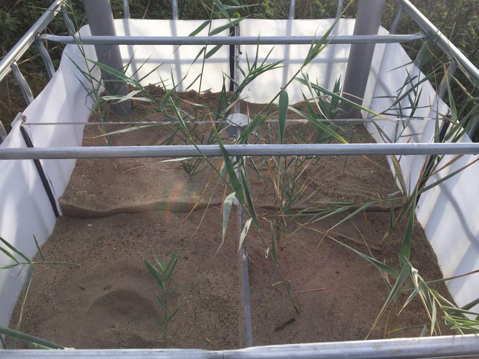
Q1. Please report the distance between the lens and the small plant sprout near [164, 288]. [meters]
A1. 1.59

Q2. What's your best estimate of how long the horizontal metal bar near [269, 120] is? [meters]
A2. 1.14

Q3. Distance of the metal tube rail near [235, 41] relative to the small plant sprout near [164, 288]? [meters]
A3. 0.78

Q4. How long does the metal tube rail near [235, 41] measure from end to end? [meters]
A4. 1.13

